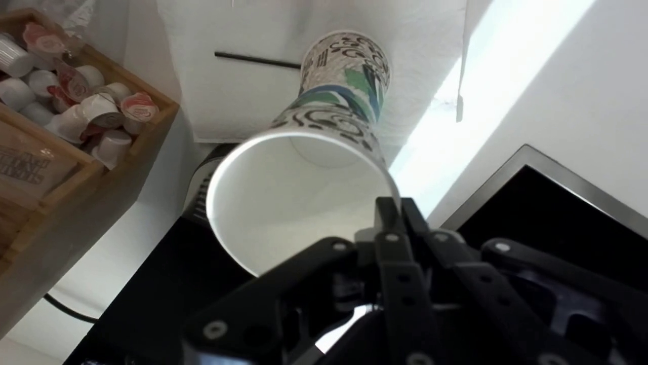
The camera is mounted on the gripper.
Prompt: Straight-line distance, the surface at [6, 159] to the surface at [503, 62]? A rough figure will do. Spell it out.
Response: sixteen inches

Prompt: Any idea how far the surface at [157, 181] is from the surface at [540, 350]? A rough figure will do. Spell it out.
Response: nineteen inches

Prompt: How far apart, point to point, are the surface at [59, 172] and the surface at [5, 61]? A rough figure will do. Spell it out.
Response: six inches

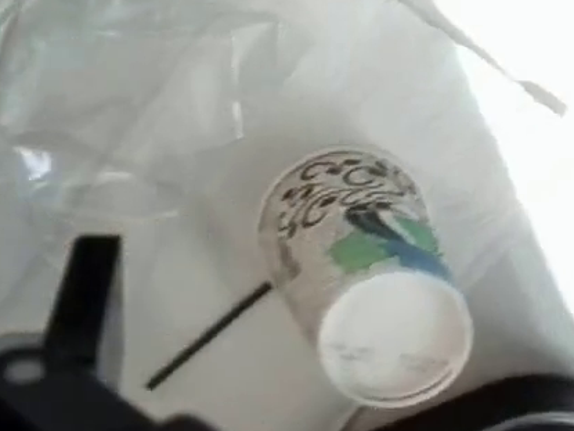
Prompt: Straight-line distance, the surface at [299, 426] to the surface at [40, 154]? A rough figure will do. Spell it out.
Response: nine inches

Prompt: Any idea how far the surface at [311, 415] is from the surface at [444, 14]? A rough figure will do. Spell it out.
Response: nine inches

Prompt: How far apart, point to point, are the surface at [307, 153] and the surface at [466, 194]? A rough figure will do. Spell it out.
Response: three inches

